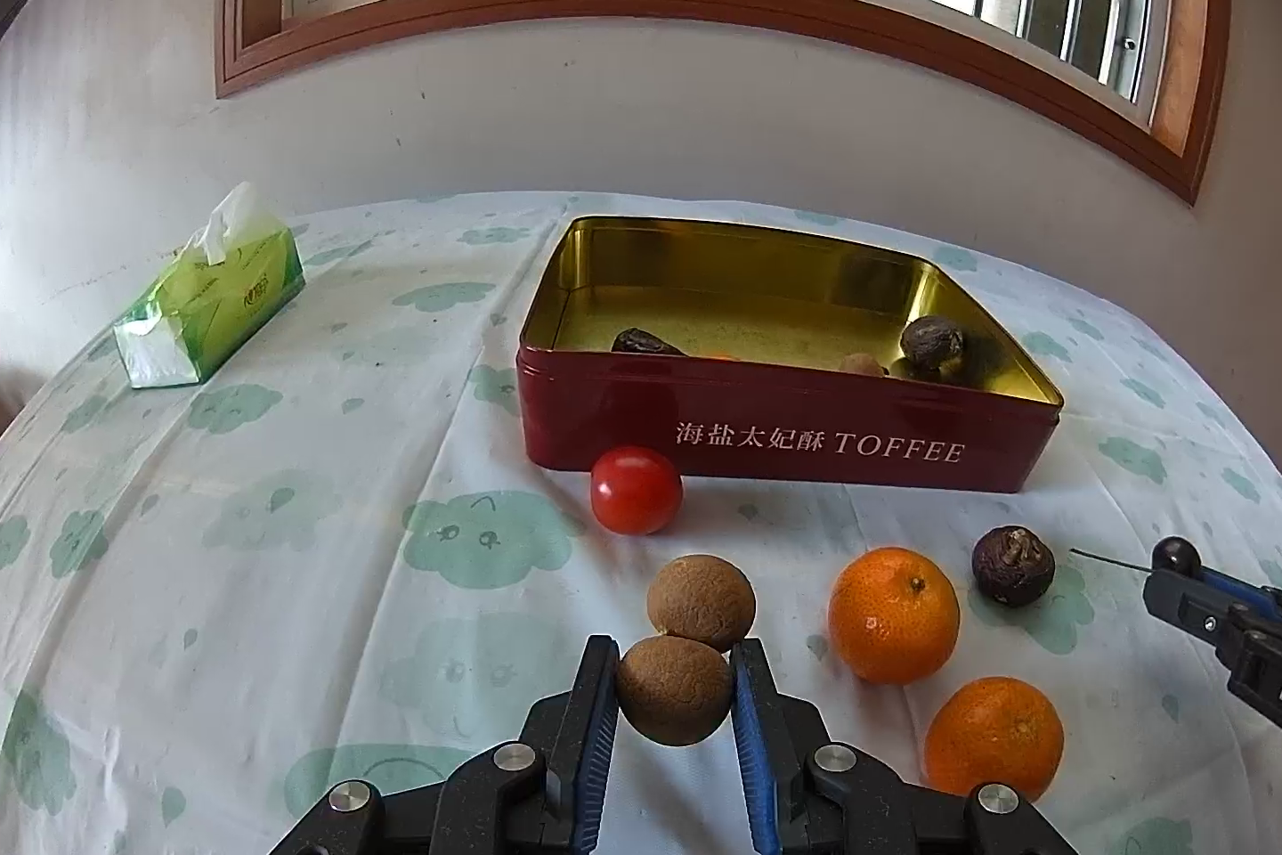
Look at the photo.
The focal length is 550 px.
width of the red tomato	1.2 inches.
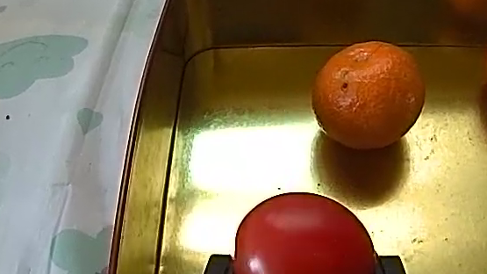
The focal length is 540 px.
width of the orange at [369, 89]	1.6 inches.
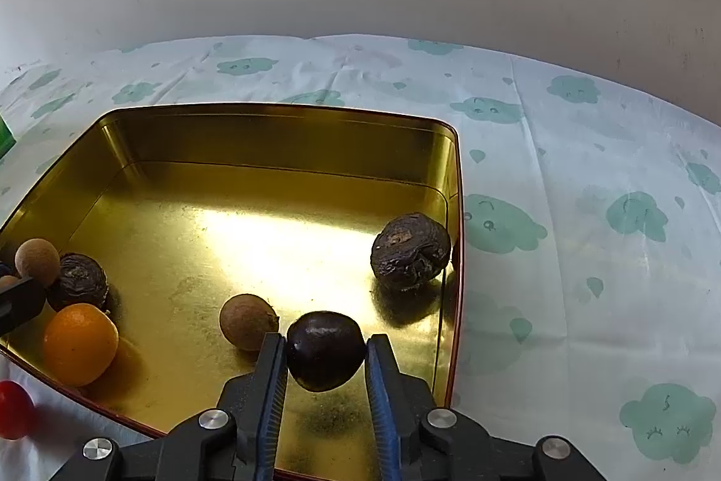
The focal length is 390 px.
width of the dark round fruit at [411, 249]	1.5 inches.
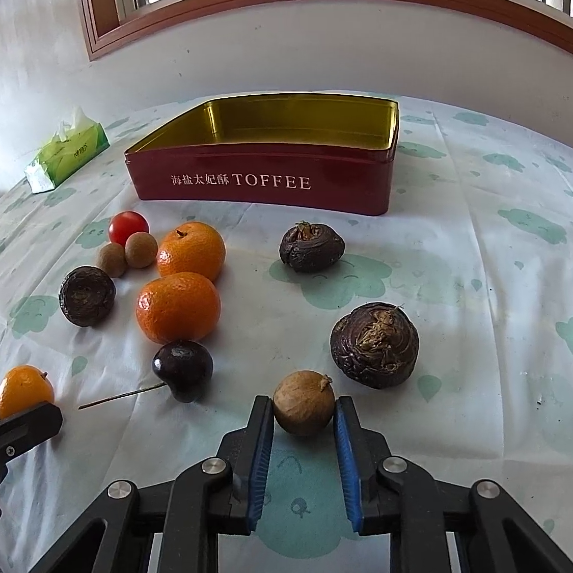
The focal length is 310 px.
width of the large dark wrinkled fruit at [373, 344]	1.4 inches.
